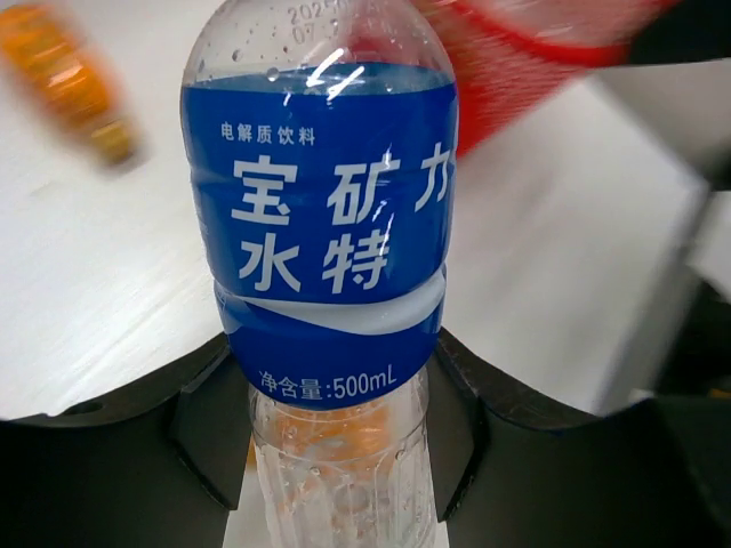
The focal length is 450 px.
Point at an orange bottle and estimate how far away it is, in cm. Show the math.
Position in the image: (39, 46)
Edges: (43, 102), (94, 59)
Size in pixels = √((94 - 43)² + (102 - 59)²) = 67 px
Actual size ≈ 5.6 cm
Distance = focal length × actual size / size in pixels = 450 × 5.6 / 67 = 37.6 cm
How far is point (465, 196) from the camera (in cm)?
49.3
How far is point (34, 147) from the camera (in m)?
0.368
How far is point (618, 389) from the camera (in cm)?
48.7
